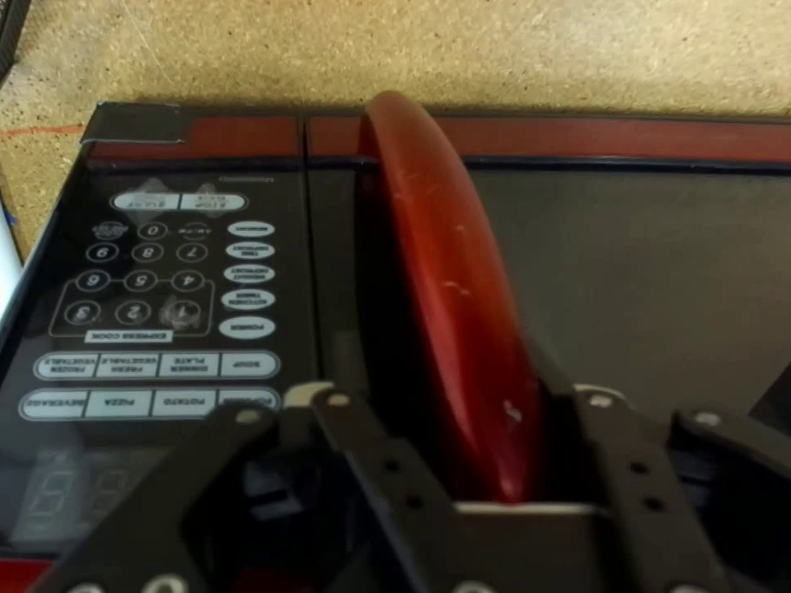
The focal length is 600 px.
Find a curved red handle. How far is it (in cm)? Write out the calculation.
Position in the image: (451, 272)
Edge pixels: (414, 308), (508, 281)
Span in pixels = sqrt((508 - 414)^2 + (308 - 281)^2) = 98 px
Real span ≈ 2.4 cm
Distance = focal length * real span / span in pixels = 600 * 2.4 / 98 = 14.7 cm
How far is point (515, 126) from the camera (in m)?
0.276
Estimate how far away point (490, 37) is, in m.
0.305
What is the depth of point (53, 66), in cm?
30.7
